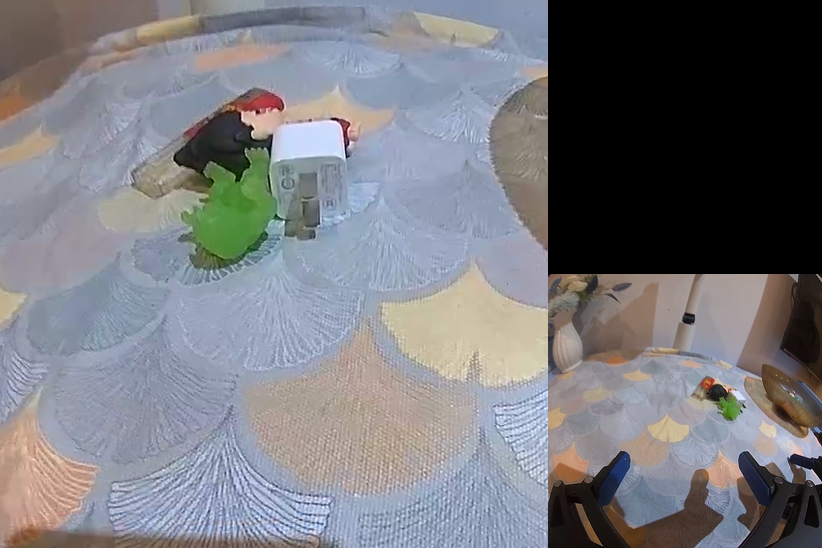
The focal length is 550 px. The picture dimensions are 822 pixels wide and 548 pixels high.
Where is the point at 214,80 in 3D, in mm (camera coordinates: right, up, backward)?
(-33, 106, -285)

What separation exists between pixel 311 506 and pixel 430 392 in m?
0.04

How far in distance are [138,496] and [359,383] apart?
0.213 feet

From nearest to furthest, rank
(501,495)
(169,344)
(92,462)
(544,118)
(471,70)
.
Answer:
1. (501,495)
2. (92,462)
3. (169,344)
4. (544,118)
5. (471,70)

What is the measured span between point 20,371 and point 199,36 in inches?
9.80

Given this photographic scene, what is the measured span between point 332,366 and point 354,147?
0.393ft

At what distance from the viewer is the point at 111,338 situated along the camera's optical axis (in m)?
0.17

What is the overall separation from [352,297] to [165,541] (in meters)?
0.09

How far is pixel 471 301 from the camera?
0.512 ft

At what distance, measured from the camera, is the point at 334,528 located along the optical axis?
11.2 centimetres

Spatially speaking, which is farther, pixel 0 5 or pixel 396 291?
pixel 0 5

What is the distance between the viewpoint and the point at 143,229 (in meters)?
0.21

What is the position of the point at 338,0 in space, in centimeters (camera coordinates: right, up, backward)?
(4.2, 21.6, -39.0)

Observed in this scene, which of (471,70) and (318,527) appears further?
(471,70)

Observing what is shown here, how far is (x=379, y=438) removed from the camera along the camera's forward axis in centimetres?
12.7

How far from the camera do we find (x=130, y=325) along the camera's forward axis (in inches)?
6.83

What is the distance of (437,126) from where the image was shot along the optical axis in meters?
0.24

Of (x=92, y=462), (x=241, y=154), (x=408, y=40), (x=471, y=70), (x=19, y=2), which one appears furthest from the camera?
(x=19, y=2)

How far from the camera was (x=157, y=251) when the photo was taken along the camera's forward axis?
0.20 metres

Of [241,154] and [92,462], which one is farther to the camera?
[241,154]

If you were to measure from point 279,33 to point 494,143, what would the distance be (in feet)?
0.53

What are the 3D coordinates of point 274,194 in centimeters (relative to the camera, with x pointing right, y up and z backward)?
(0.0, 2.7, -18.7)

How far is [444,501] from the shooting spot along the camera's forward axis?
11.2cm
